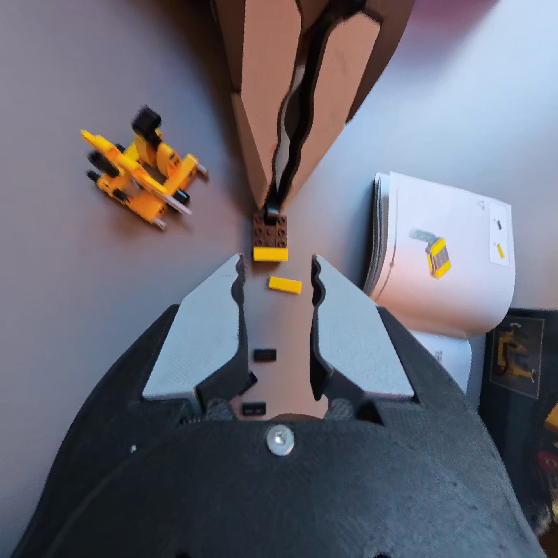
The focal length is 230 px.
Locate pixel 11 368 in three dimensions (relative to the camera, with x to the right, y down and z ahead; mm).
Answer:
(-168, 56, 147)

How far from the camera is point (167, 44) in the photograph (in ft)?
0.560

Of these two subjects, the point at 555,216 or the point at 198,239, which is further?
the point at 555,216

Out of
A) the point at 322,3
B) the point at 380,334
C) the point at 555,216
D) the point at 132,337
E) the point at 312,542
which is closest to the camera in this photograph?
the point at 312,542

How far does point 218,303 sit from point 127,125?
0.160 meters

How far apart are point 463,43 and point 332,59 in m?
0.194

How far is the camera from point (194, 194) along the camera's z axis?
169 millimetres

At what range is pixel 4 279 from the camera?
149 mm

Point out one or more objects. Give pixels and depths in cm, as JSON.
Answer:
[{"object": "loose yellow tile", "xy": [285, 284], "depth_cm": 17.1}, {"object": "plate", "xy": [270, 234], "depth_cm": 16.3}]

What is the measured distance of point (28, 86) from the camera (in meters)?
0.157

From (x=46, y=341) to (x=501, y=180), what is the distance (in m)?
0.371

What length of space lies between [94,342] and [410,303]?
21.5 centimetres

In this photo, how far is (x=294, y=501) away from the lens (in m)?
0.042

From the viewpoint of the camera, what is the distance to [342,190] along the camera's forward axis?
0.185 meters

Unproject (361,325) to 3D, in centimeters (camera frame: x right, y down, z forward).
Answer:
(3.0, 1.7, 8.4)

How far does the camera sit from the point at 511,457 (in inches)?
6.33

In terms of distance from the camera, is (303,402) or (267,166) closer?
(267,166)

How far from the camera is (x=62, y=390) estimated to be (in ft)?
0.495
